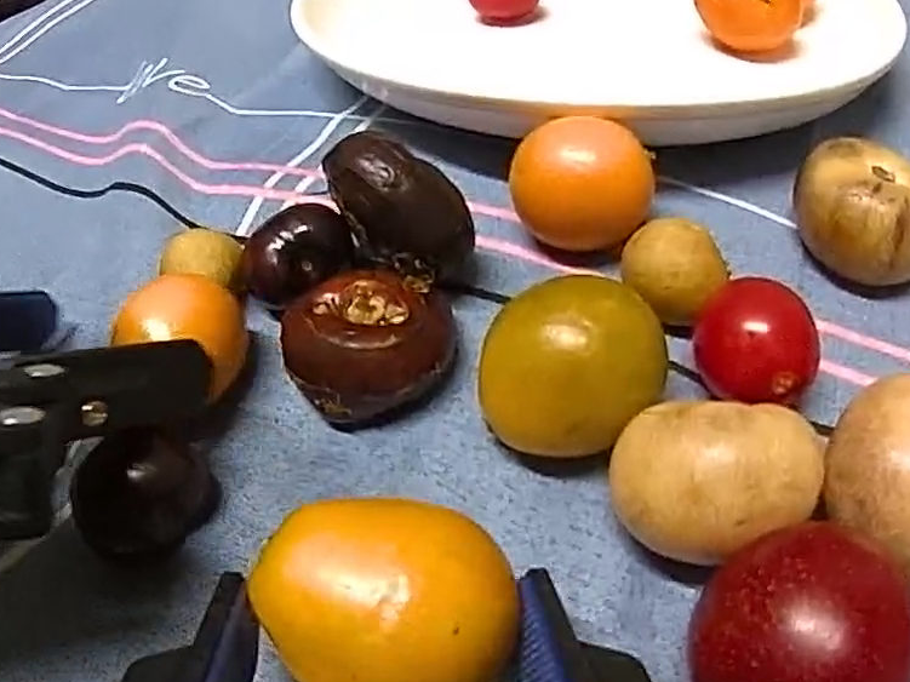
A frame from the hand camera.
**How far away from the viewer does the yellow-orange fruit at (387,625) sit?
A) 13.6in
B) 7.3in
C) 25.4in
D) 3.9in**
D) 3.9in

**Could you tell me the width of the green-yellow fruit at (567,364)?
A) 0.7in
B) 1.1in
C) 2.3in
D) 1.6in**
D) 1.6in

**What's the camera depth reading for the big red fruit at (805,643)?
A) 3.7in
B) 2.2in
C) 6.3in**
A) 3.7in

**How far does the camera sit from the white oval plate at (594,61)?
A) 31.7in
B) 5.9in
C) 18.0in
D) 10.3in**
D) 10.3in

